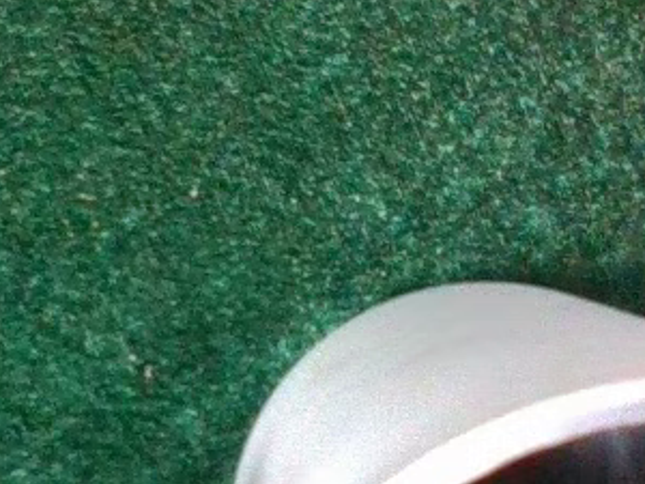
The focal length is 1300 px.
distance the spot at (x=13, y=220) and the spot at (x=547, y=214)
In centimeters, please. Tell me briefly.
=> The distance from the spot at (x=13, y=220) to the spot at (x=547, y=214) is 7.7 cm.
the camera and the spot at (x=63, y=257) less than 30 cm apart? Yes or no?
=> yes
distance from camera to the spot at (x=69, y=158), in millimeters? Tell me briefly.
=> In this image, the depth of the spot at (x=69, y=158) is roughly 183 mm.
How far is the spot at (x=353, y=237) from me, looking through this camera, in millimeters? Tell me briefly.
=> The distance from the camera to the spot at (x=353, y=237) is 191 mm.
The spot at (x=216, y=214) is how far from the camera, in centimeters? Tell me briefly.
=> The depth of the spot at (x=216, y=214) is 18.7 cm.
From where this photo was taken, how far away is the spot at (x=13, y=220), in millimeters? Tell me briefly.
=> The distance from the camera to the spot at (x=13, y=220) is 182 mm.
